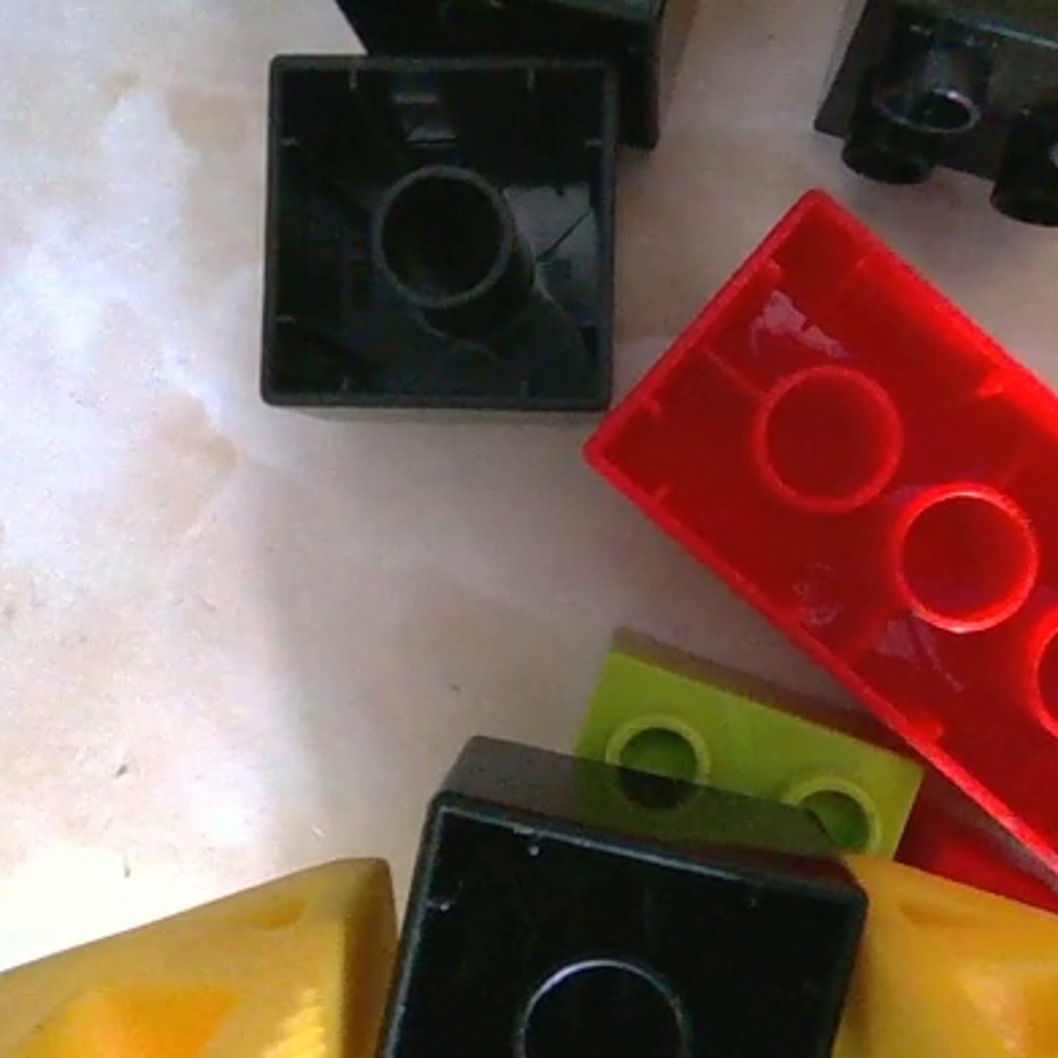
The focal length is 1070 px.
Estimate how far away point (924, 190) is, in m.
0.12
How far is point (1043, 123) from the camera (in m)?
0.09
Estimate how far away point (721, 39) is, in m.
0.12
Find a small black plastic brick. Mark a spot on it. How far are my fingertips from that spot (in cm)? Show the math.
Where the fingertips would meet: pixel (602, 911), depth ≈ 9.3 cm
Small black plastic brick: pixel (623, 999), depth ≈ 7.5 cm
Forward = object depth − fingertip depth = 7.5 − 9.3 = -1.8 cm
Right of the fingertips ≈ 0.1 cm
Down from the fingertips ≈ -0.1 cm
Total distance = √(forward² + right² + down²) = √((-1.8)² + 0.1² + (-0.1)²) = 1.8 cm
